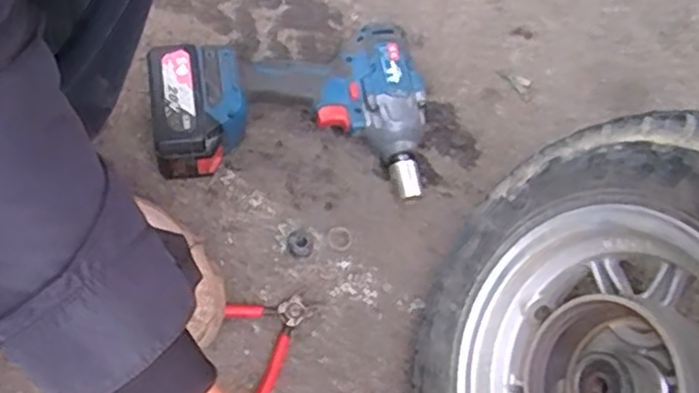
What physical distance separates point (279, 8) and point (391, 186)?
23.2 cm

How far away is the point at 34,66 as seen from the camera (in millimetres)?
293

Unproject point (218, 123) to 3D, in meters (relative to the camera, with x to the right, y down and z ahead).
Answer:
(-0.117, -0.065, 0.599)

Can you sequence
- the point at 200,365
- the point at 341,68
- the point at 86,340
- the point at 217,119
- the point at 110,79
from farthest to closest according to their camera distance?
the point at 341,68, the point at 217,119, the point at 110,79, the point at 200,365, the point at 86,340

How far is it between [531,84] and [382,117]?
0.614 ft

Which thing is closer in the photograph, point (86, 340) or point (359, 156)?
point (86, 340)

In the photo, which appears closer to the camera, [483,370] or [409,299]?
[483,370]

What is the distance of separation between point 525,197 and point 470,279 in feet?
0.250

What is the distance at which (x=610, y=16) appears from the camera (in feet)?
2.599

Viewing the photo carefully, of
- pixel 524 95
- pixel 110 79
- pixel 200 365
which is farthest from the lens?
pixel 524 95

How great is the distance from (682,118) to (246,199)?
14.37 inches

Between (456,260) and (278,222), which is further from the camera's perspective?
(278,222)

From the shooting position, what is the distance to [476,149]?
0.707 m

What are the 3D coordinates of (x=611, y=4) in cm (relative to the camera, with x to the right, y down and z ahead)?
(27.7, -20.7, 79.5)

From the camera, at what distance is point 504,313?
535mm

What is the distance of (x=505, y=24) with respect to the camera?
0.772 metres

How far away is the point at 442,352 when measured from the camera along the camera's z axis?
0.549m

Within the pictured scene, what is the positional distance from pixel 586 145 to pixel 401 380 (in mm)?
254

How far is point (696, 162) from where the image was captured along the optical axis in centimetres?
41.1

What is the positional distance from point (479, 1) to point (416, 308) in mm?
354

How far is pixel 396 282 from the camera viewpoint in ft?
2.090

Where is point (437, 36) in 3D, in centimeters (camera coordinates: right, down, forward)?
(9.0, -17.1, 75.9)

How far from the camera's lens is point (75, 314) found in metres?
0.286
